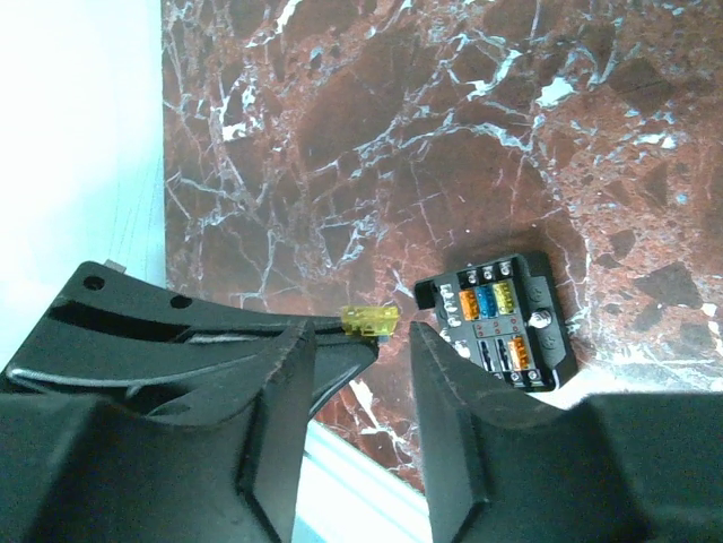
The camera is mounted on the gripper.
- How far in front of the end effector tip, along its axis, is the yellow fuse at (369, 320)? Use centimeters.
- About 0.6 cm
